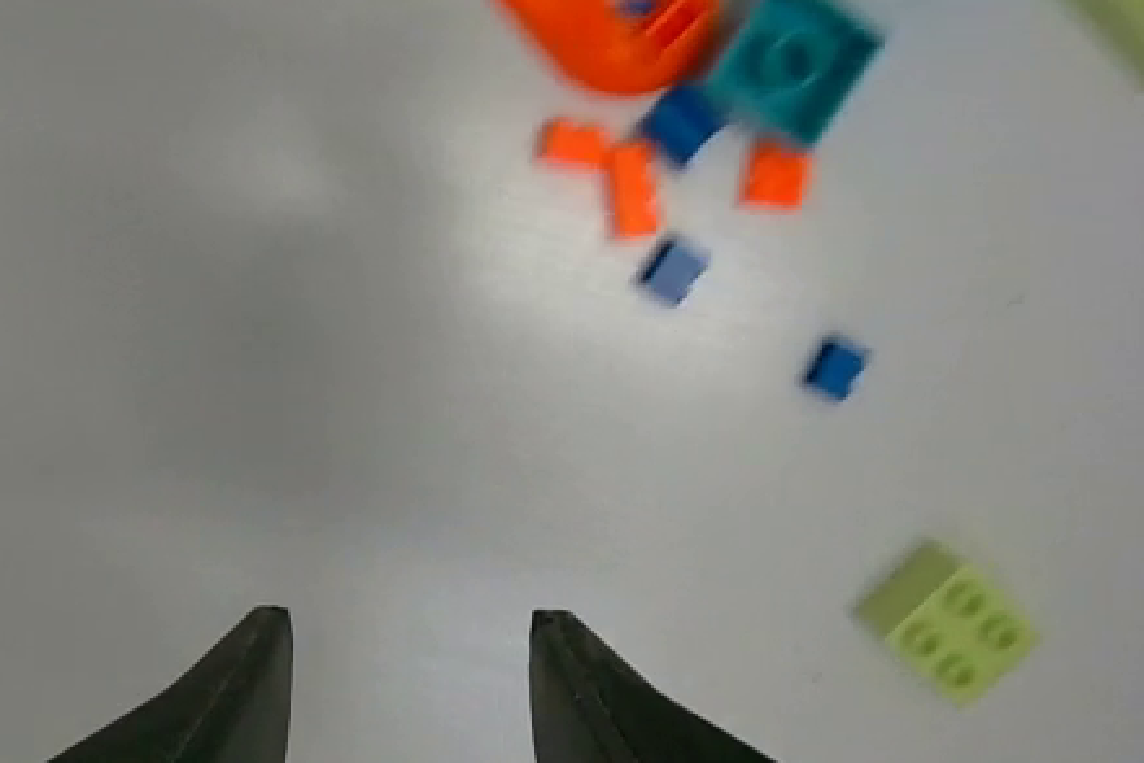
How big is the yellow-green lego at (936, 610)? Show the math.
Actual size ≈ 4.3 cm
Endpoints: (896, 570), (1002, 677)
Apparent size = √((1002 − 896)² + (677 − 570)²) = 151 px
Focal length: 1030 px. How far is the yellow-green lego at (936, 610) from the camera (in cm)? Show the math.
Depth = focal length × actual size / apparent size = 1030 × 4.3 / 151 = 29.3 cm
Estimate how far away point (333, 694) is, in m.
0.306
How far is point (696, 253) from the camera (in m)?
0.269
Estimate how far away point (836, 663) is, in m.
0.313
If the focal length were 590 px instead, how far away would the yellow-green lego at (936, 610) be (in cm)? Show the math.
Depth = focal length × actual size / apparent size = 590 × 4.3 / 151 = 16.8 cm
